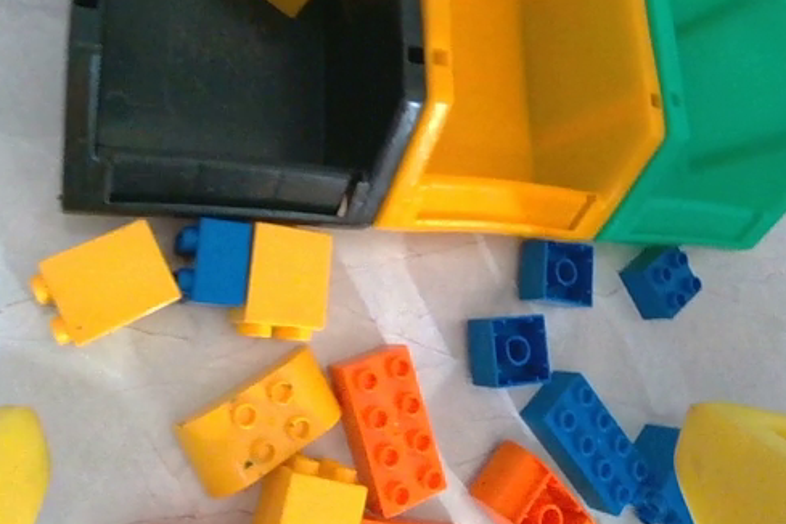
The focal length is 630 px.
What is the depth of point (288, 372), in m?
0.250
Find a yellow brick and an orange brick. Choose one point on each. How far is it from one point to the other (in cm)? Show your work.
Yellow brick: pixel (270, 418), depth ≈ 24.4 cm
Orange brick: pixel (388, 426), depth ≈ 25.9 cm
Offset across the image ≈ 4.7 cm
Depth offset = 25.9 - 24.4 = 1.5 cm
Straight-line distance = sqrt(offset across the image^2 + depth offset^2) = sqrt(4.7^2 + 1.5^2) = 4.9 cm
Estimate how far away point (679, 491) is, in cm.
31.1
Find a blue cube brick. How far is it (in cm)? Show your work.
Location: (566, 415)
Edge pixels: (559, 464), (615, 421)
Size in the image = sqrt((615 - 559)^2 + (464 - 421)^2) = 71 px
Real size ≈ 3.5 cm
Distance from the camera = focal length * real size / size in the image = 630 * 3.5 / 71 = 31.1 cm
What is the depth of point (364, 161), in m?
0.252
